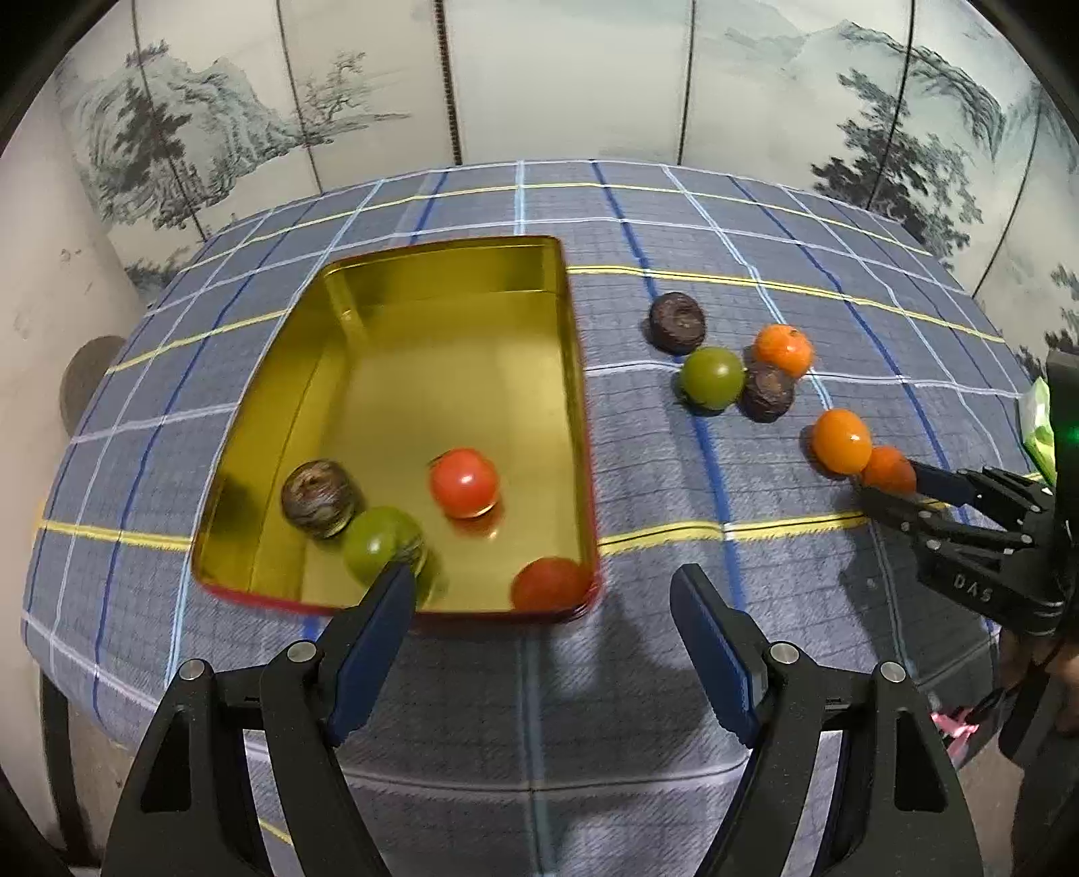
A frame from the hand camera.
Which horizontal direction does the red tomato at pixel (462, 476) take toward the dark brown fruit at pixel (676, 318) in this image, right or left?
Right
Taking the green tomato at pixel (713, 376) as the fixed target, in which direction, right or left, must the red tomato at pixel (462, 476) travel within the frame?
Right
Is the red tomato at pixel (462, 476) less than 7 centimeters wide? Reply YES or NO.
YES
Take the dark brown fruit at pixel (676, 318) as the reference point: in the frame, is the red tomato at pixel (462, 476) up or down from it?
Down
